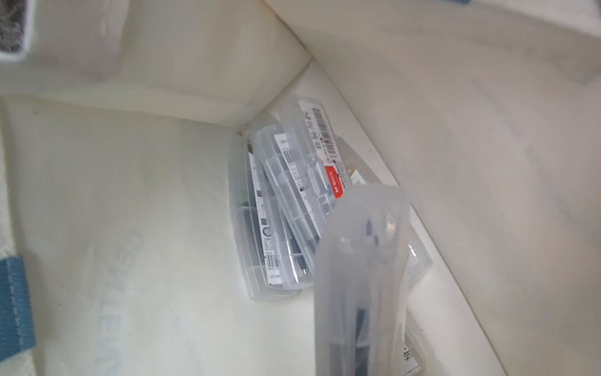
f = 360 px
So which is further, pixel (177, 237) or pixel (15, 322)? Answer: Pixel (177, 237)
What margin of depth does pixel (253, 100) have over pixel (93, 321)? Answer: 3.0 inches
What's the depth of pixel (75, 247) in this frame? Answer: 6.9 inches
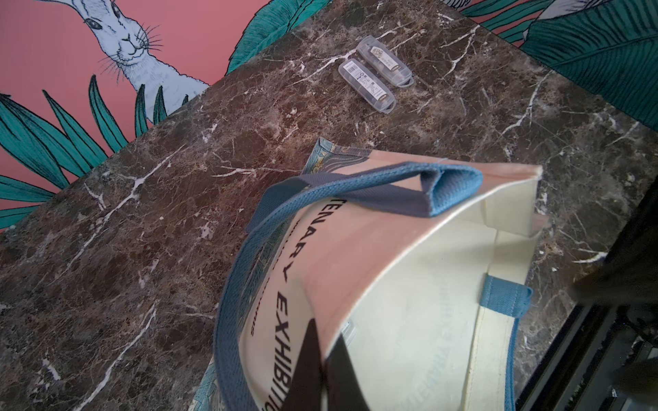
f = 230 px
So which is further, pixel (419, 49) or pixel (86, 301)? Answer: Pixel (419, 49)
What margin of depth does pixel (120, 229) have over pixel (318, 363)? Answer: 12.8 inches
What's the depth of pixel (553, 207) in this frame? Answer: 15.2 inches
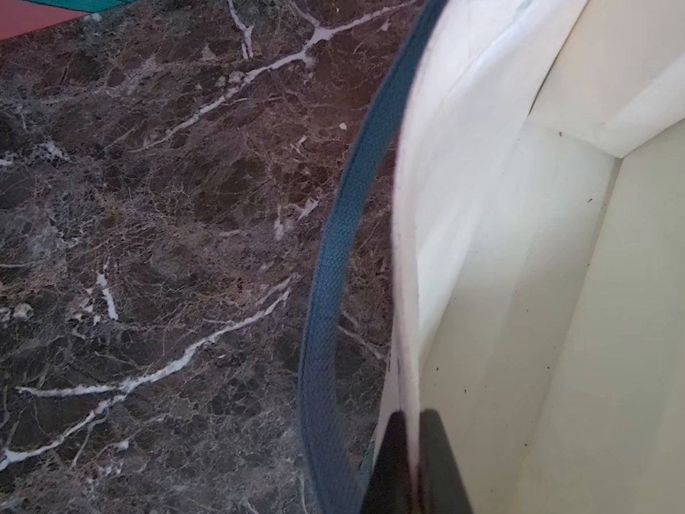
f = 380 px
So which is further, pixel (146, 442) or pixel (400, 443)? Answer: Pixel (146, 442)
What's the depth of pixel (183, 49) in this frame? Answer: 14.6 inches
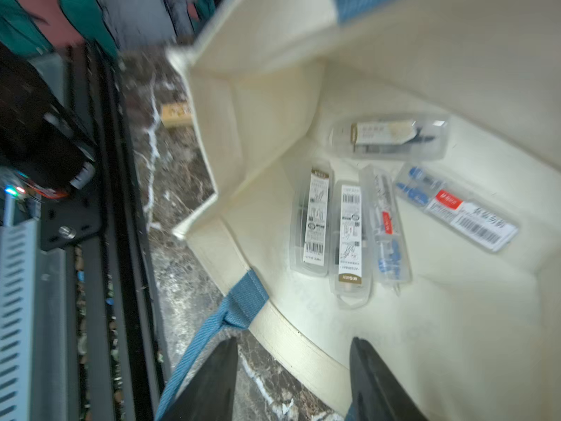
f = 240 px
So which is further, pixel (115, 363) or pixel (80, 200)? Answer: Pixel (80, 200)
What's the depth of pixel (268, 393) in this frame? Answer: 8.7 inches
